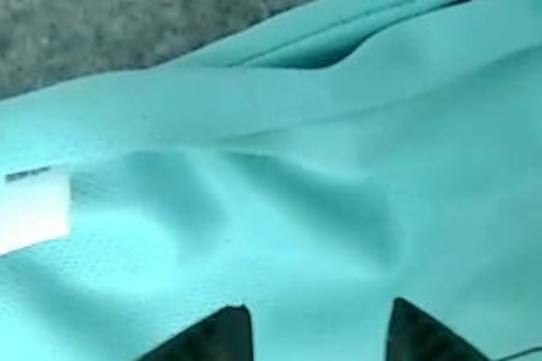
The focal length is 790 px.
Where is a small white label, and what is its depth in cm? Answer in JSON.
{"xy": [30, 210], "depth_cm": 12.2}
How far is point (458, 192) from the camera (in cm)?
14.2
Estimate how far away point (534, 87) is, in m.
0.135
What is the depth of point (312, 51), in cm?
13.7
